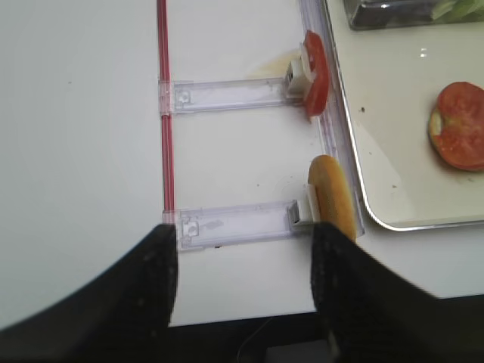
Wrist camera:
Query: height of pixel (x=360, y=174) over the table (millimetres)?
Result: 15
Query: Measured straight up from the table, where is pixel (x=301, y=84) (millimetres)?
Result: 28
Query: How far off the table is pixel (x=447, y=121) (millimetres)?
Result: 18
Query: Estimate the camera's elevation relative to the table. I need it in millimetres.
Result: 357
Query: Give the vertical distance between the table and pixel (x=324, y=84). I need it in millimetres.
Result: 56
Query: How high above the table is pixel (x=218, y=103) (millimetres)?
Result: 0
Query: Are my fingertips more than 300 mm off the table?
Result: No
